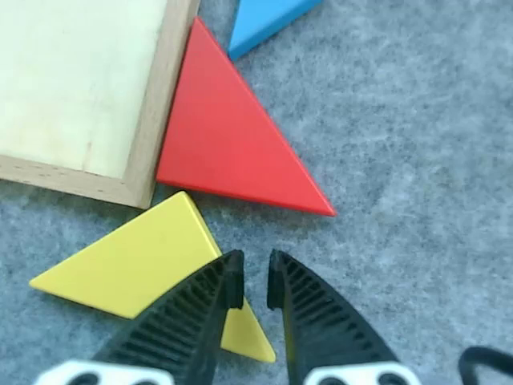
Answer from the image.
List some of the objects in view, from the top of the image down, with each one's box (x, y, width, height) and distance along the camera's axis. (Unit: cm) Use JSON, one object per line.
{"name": "blue triangle block", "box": [228, 0, 94, 60], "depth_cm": 14.0}
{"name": "wooden tray", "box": [0, 0, 200, 208], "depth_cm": 14.8}
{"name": "red triangle block", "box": [157, 18, 179, 198], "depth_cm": 13.3}
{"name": "yellow triangle block", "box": [30, 192, 246, 170], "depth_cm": 12.9}

